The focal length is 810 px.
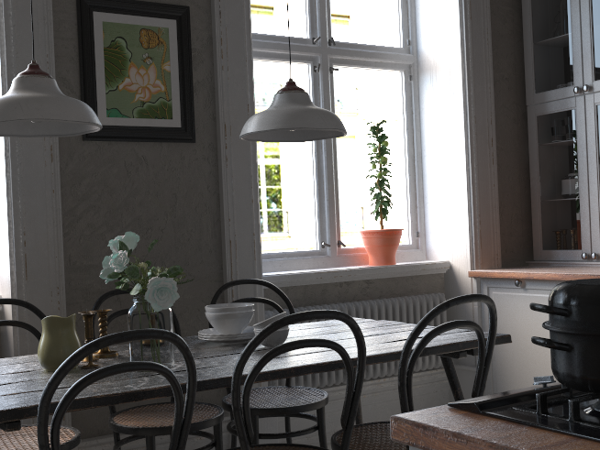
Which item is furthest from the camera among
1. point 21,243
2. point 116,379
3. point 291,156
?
point 291,156

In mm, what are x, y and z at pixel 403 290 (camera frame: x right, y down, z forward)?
(581, 372, 4594)

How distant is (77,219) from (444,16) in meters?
2.48

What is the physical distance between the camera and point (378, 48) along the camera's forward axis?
15.7ft

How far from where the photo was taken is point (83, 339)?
3.37 meters

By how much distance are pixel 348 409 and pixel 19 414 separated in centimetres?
87

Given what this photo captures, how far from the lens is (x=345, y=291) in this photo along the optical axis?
4.38m

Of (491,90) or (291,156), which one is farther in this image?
(291,156)

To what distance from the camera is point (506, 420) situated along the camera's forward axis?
110cm

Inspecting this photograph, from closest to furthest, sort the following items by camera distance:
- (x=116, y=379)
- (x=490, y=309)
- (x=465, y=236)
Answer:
1. (x=116, y=379)
2. (x=490, y=309)
3. (x=465, y=236)

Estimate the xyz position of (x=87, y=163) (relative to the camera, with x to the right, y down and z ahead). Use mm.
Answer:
(-896, -259, 3406)

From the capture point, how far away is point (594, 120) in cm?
438

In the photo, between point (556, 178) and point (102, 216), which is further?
point (556, 178)

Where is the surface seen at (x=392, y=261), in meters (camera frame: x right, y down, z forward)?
(0.51, 0.20, 4.53)

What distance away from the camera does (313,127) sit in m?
2.69

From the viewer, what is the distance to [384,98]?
30.7ft

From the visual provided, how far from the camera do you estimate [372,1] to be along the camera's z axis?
931 centimetres

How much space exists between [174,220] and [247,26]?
38.8 inches

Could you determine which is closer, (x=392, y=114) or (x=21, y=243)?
(x=21, y=243)

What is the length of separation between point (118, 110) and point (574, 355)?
8.97 feet

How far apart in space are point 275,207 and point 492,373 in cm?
438

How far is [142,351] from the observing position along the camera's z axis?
7.69 feet

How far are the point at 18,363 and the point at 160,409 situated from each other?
716 mm
